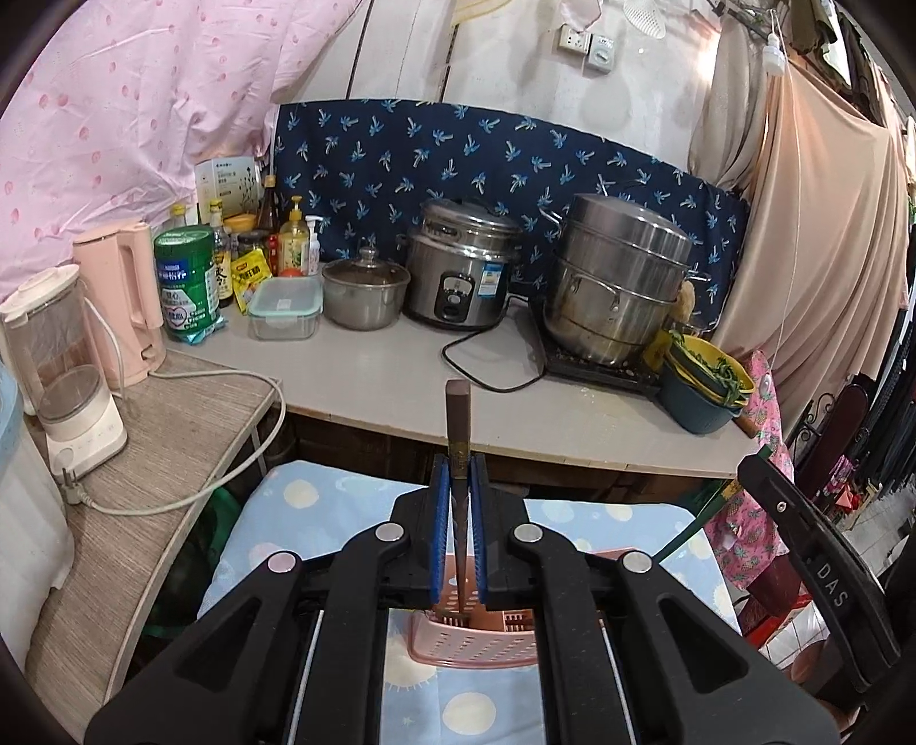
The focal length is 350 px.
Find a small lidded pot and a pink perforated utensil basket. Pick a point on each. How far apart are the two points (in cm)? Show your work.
Small lidded pot: pixel (364, 291), depth ~ 65.5 cm
Pink perforated utensil basket: pixel (475, 643), depth ~ 20.5 cm
Gap across the image ~ 40.6 cm
Depth gap = 65.5 - 20.5 = 45.0 cm
Straight-line distance = sqrt(gap across the image**2 + depth gap**2) = sqrt(40.6**2 + 45.0**2) = 60.6 cm
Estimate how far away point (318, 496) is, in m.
0.41
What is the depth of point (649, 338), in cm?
66.4
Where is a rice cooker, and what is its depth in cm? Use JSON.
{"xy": [460, 266], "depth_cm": 67.7}
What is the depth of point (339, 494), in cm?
41.6
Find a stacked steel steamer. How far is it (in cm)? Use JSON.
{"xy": [618, 274], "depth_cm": 57.7}
